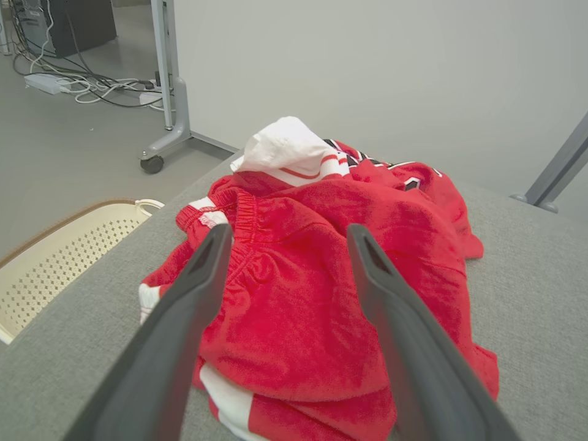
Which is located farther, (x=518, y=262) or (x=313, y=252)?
(x=518, y=262)

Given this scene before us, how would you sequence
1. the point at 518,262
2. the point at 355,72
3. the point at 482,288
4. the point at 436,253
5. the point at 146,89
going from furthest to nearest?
1. the point at 146,89
2. the point at 355,72
3. the point at 518,262
4. the point at 482,288
5. the point at 436,253

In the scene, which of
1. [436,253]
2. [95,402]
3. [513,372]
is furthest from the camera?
[513,372]

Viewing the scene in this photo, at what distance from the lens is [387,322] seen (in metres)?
0.07

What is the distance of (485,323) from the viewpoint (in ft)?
0.78

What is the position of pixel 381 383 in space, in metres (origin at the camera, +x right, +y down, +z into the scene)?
(0.040, 0.076, 0.139)

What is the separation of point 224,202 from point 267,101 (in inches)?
24.49

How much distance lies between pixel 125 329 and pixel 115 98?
4.584ft

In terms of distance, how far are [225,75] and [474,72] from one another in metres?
0.62

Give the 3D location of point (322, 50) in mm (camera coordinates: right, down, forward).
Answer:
(65, -392, 673)

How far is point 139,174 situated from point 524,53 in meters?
1.00

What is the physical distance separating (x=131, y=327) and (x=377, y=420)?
0.17 m

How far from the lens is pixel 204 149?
1066 mm

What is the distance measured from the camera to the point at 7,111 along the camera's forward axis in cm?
113.2

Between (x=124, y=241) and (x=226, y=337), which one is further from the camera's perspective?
(x=124, y=241)

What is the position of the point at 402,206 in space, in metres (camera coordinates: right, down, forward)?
(0.058, -0.007, 0.160)

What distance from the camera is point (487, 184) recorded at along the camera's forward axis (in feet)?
2.22

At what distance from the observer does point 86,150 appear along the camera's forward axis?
0.99 metres

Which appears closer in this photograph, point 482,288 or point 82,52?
point 482,288

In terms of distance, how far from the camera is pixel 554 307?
0.26 meters

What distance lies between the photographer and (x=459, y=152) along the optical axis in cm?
66.5

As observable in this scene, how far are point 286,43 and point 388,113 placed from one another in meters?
0.29

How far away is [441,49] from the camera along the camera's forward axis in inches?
22.44
